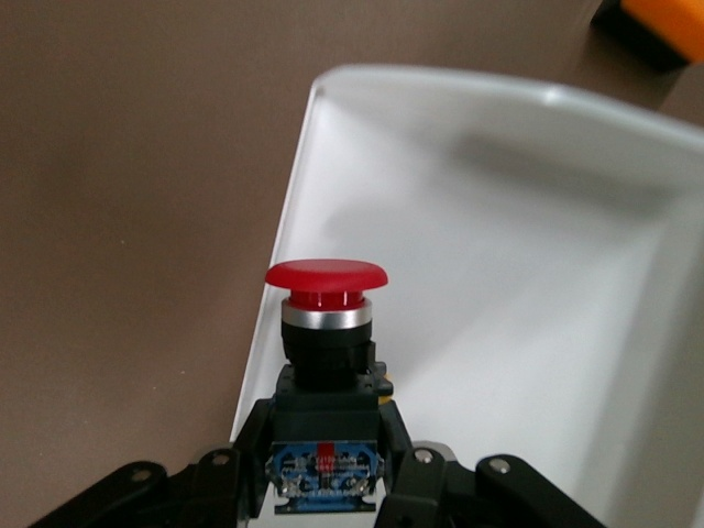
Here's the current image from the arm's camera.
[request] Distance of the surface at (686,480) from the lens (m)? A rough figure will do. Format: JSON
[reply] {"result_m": 0.19}
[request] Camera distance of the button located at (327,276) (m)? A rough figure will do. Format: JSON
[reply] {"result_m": 0.14}
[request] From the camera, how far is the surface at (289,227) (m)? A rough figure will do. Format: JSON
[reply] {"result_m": 0.19}
